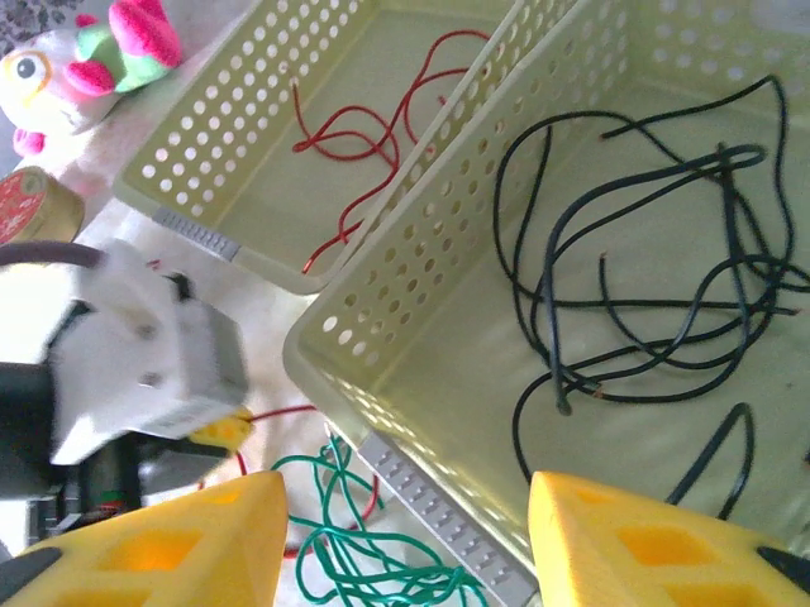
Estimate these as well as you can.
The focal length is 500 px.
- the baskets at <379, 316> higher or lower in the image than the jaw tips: higher
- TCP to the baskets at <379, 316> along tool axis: 16.6 centimetres
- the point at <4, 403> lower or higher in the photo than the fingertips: higher
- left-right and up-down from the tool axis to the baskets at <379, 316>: 1.4 centimetres to the left, 4.6 centimetres down
